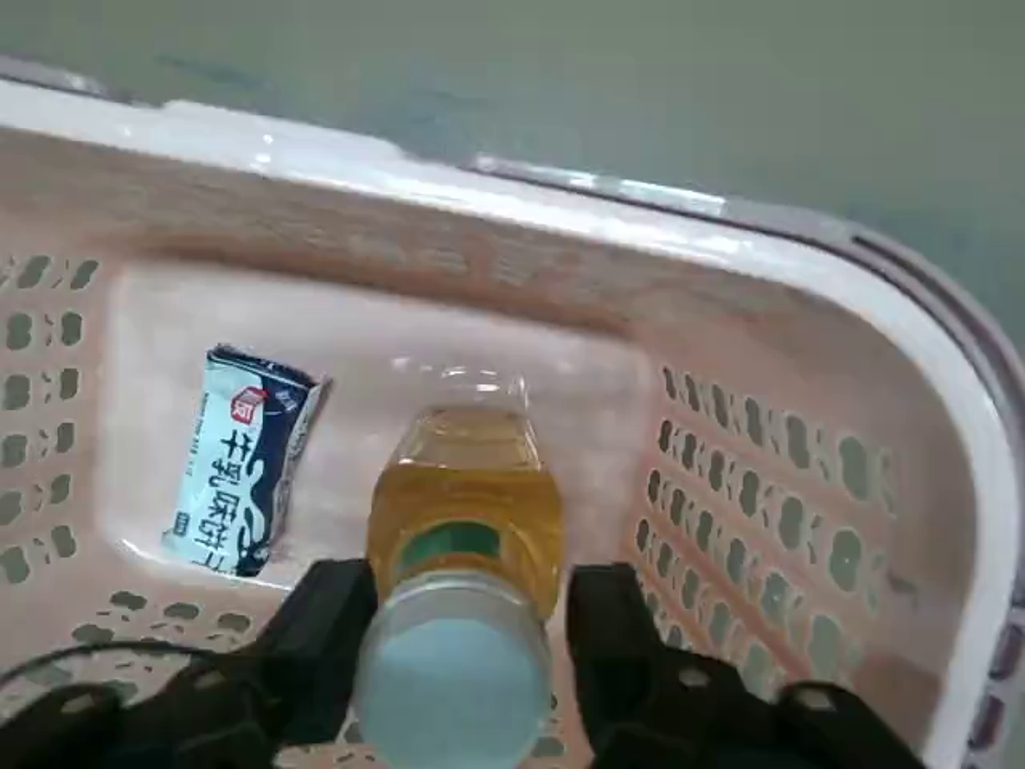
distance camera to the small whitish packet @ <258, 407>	25.0 cm
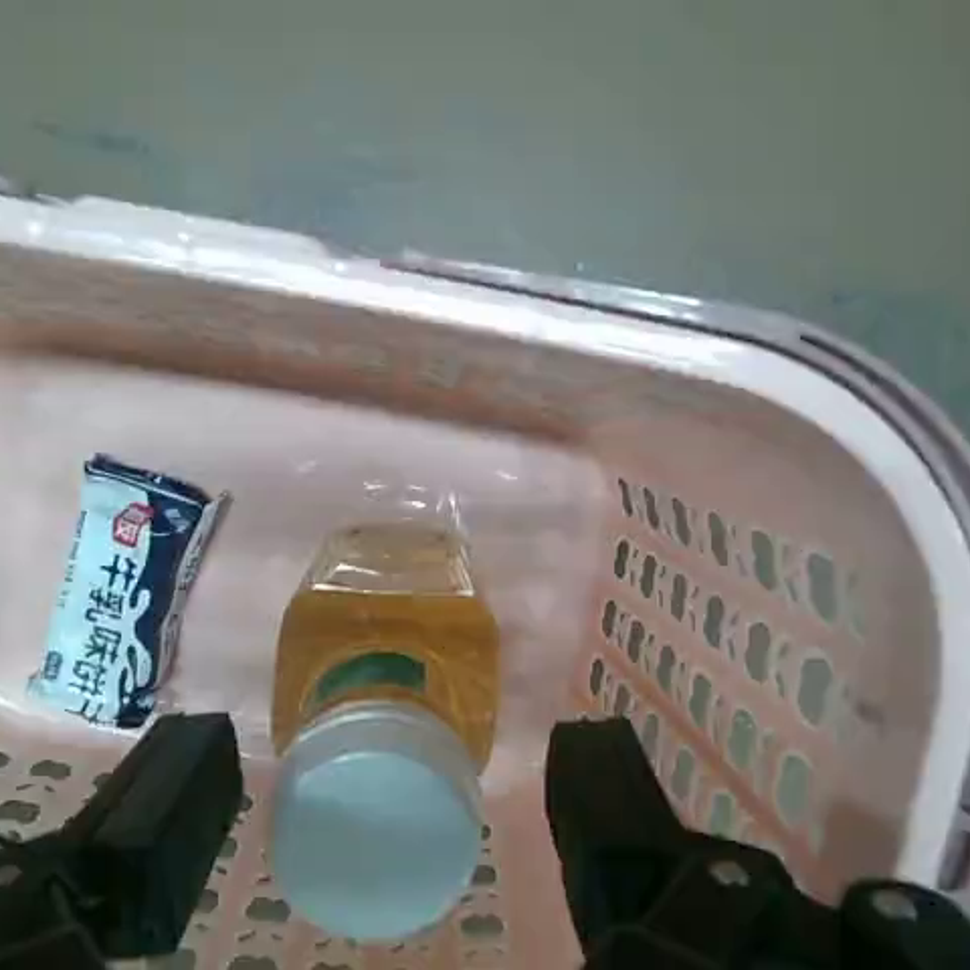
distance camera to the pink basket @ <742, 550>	19.2 cm
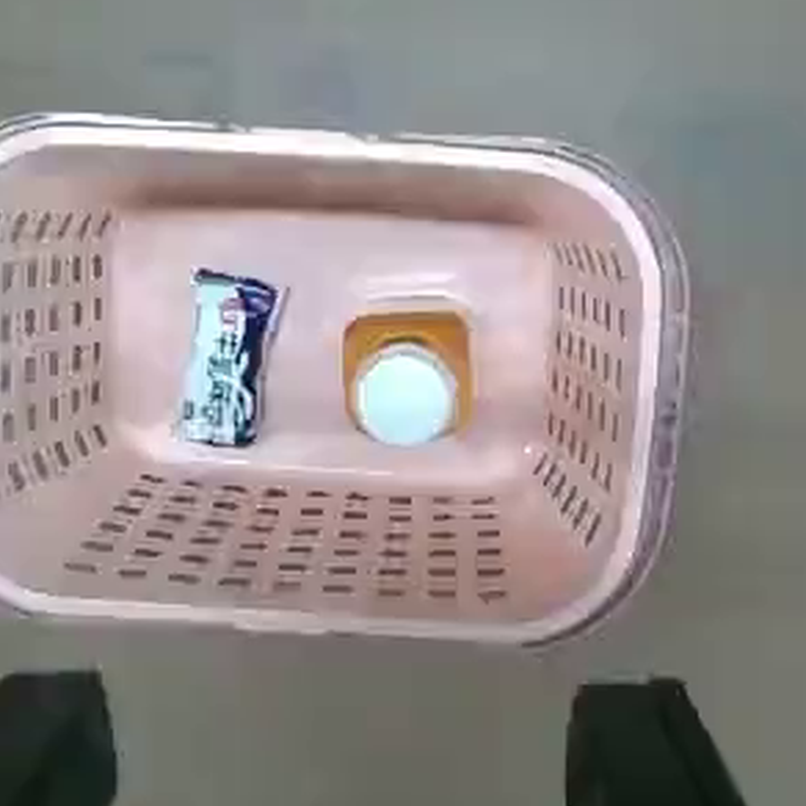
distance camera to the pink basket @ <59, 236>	49.9 cm
